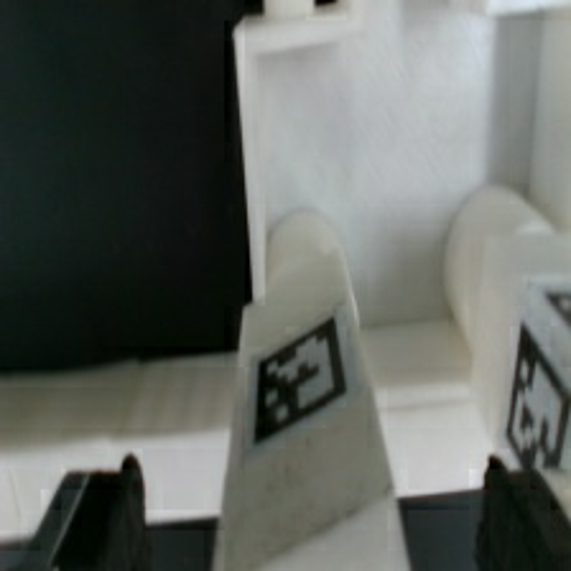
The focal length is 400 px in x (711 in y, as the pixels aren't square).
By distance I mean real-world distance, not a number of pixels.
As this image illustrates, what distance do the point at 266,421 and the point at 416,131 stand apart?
3.39 inches

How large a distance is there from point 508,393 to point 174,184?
0.365 ft

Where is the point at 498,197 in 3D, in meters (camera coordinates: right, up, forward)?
(0.071, 0.016, 0.137)

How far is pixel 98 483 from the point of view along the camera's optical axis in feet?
0.252

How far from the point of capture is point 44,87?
0.135 meters

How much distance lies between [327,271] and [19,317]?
11.9 centimetres

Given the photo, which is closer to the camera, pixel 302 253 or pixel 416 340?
pixel 302 253

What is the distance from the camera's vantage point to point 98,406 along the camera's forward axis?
142mm

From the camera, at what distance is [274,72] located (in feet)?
0.439

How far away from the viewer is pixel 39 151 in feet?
0.457

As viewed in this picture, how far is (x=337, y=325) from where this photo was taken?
0.097 m

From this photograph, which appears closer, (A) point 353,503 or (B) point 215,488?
(A) point 353,503

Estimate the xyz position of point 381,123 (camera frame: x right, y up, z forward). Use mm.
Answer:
(31, 30, 138)

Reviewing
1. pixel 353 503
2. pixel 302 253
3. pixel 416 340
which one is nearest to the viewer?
pixel 353 503

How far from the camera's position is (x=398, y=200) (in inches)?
5.68

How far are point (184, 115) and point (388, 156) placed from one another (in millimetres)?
71

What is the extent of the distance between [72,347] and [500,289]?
0.489 feet

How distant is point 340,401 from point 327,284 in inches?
1.27

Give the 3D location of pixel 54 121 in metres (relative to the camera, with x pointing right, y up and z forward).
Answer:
(-0.080, 0.031, 0.137)

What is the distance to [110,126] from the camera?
0.452 feet

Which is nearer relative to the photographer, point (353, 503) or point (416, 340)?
point (353, 503)

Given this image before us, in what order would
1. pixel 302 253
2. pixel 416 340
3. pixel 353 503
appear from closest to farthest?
1. pixel 353 503
2. pixel 302 253
3. pixel 416 340

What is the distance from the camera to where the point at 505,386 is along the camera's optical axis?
0.362ft
